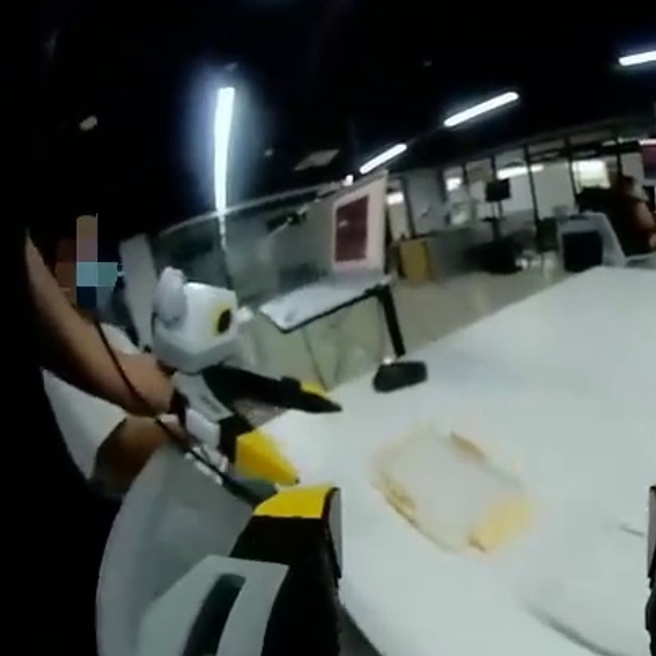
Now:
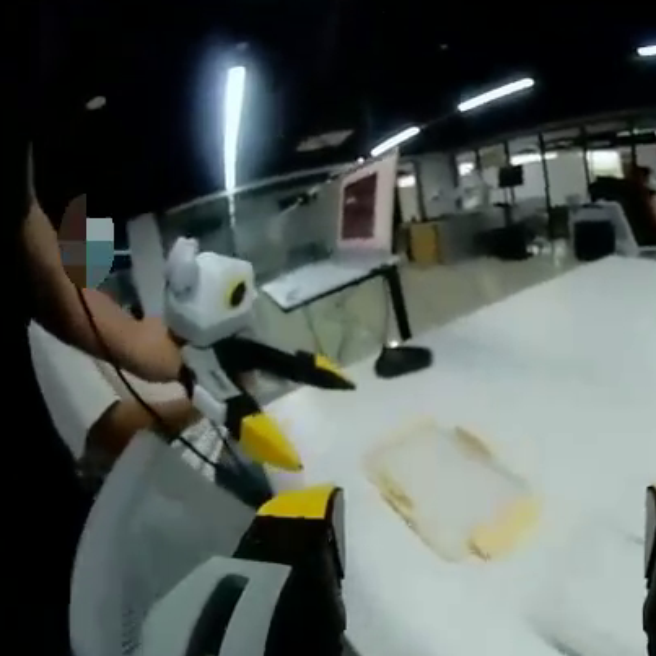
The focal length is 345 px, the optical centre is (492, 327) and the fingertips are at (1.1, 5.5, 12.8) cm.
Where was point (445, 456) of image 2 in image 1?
[442, 460]
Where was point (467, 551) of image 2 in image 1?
[467, 544]
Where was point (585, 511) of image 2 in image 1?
[578, 506]
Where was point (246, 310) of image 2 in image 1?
[232, 337]
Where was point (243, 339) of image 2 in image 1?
[230, 367]
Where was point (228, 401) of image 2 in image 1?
[221, 422]
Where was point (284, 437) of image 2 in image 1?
[280, 453]
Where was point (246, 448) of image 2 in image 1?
[242, 469]
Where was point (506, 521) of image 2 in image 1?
[502, 517]
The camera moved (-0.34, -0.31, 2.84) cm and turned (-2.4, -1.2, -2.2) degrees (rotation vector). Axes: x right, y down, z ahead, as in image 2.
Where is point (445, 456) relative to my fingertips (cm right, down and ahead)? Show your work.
Match in image 1: (442, 460)
Lens distortion: too large to triangulate
Depth ≈ 35.3 cm
Right of the camera ≈ -5.1 cm
Down from the camera ≈ 14.0 cm
Offset = (right, down, depth) − fingertips = (-5.1, 14.0, 35.3) − (1.1, 5.5, 12.8) = (-6.2, 8.5, 22.5) cm
Would the fingertips close on that exact spot? no
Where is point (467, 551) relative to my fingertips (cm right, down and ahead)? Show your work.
Match in image 1: (467, 544)
Lens distortion: noticeable, but triangulation still works here
With the camera's turn undone = (467, 544) rotated by (2.4, 1.2, 2.2) degrees = (467, 523)
Parallax in y = 523 − 551 = -28 px
Pixels from centre = 523 − 327 = 196 px
Depth = (focal length × move down − pixels from centre × move ahead) / parallax = (345 × (-0.31) − 196 × 2.84) / (-28) = (-106.95 − 556.64) / (-28) = -663.59 / (-28) = 23.7 cm
Right of the camera ≈ -2.0 cm
Down from the camera ≈ 18.1 cm
Offset = (right, down, depth) − fingertips = (-2.0, 18.1, 23.7) − (1.1, 5.5, 12.8) = (-3.1, 12.6, 10.9) cm
Would the fingertips close on that exact spot? no
